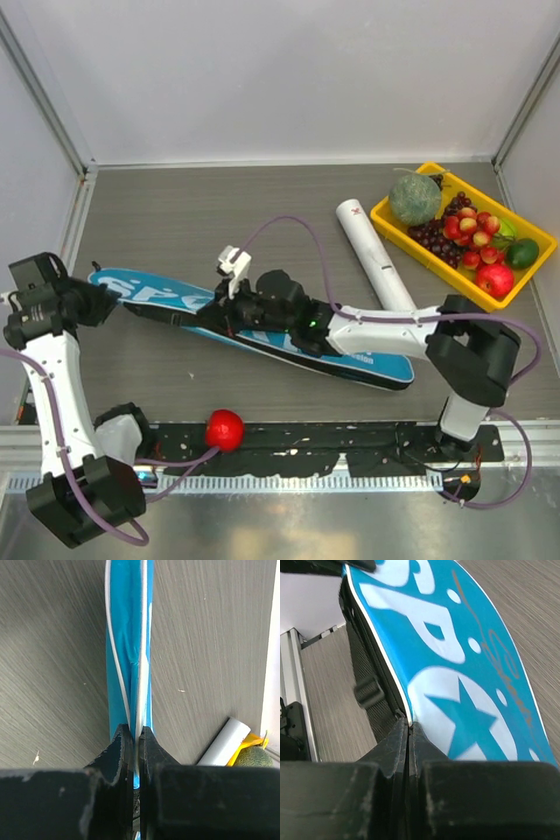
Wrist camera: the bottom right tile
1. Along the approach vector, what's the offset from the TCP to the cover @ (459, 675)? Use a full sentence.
The approach depth from the fingertips to the cover @ (459, 675) is about 5.8cm.
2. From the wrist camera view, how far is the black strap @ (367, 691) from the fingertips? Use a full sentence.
Measured from the fingertips, the black strap @ (367, 691) is 3.9cm away.
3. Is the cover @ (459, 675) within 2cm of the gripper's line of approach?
Nope.
